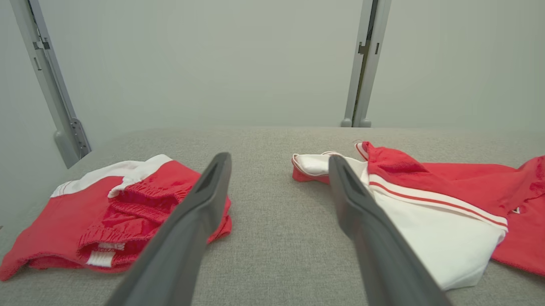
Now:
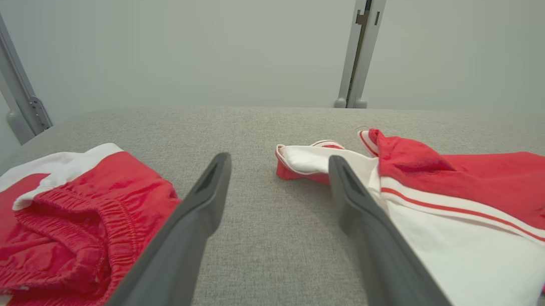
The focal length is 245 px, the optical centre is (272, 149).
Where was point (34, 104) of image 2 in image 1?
[74, 124]
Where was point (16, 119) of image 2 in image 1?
[61, 138]
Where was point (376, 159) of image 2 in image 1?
[366, 162]
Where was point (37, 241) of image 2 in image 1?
[128, 217]
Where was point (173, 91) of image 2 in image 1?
[197, 114]
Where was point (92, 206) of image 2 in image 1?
[169, 193]
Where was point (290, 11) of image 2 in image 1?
[300, 44]
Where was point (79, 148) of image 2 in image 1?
[136, 158]
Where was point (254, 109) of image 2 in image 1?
[271, 129]
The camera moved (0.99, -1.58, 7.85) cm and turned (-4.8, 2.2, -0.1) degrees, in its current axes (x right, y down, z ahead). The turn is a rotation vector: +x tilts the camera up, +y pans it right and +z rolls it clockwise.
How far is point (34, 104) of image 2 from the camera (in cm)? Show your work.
In image 1: (74, 124)
Lens distortion: too large to triangulate
Estimated depth ≈ 74.3 cm
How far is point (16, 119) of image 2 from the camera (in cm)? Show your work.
In image 1: (61, 138)
Lens distortion: too large to triangulate
Estimated depth ≈ 62.5 cm
